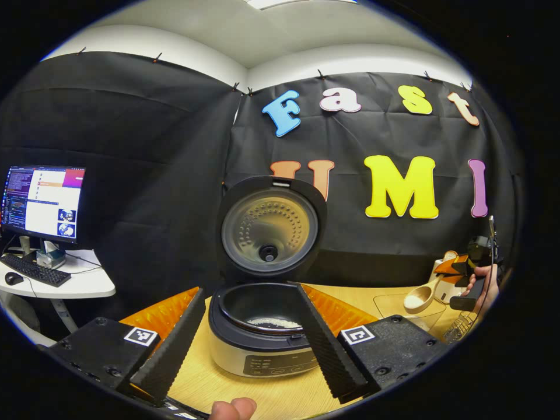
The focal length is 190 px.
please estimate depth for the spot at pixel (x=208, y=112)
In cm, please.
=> 85.7
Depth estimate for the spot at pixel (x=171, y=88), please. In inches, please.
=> 24.6
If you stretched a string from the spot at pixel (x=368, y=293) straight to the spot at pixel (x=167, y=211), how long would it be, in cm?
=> 95.6
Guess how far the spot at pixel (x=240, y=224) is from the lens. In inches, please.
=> 12.5
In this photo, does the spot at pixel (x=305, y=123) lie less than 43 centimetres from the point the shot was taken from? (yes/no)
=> No
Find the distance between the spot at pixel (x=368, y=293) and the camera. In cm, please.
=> 59.6
